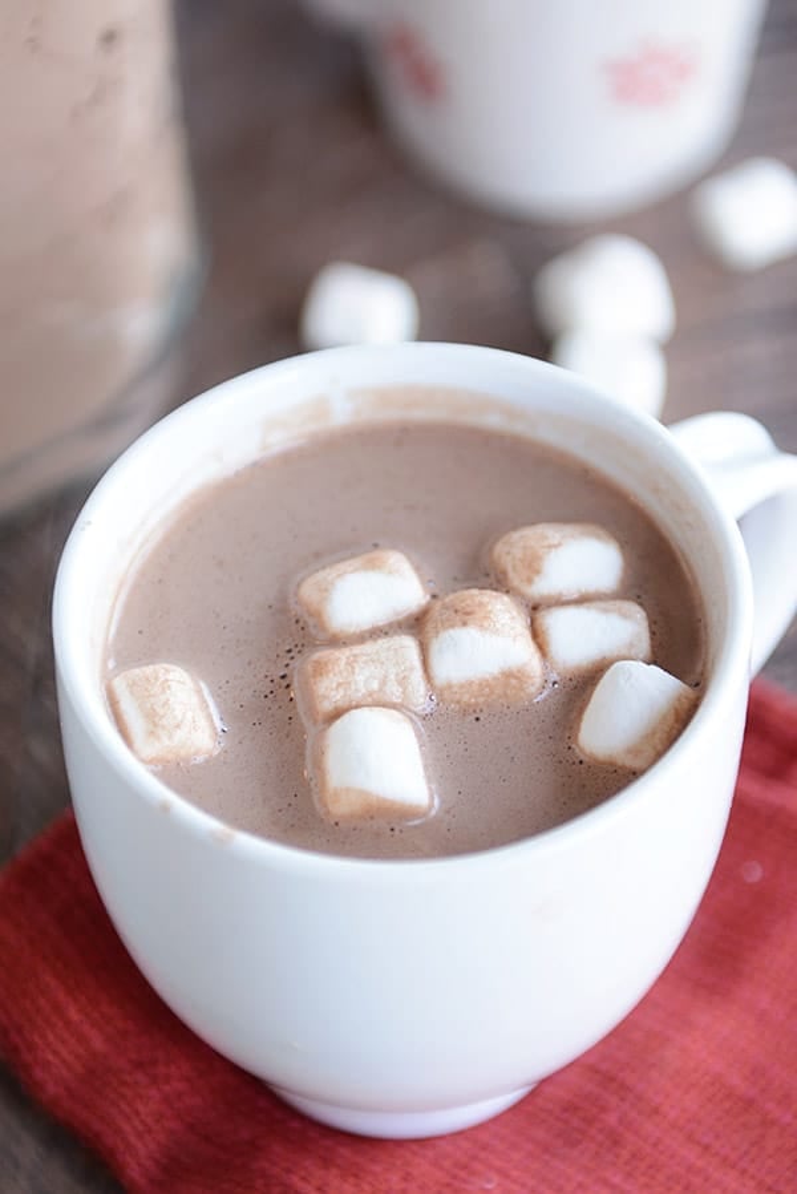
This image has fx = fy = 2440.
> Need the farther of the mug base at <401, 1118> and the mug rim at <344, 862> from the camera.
The mug base sits farther back.
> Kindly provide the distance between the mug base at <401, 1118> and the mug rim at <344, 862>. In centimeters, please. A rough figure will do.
Roughly 6 cm in a straight line.
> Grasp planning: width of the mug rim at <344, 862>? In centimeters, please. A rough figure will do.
9 cm
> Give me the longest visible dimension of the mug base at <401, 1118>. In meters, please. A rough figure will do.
0.04 m.
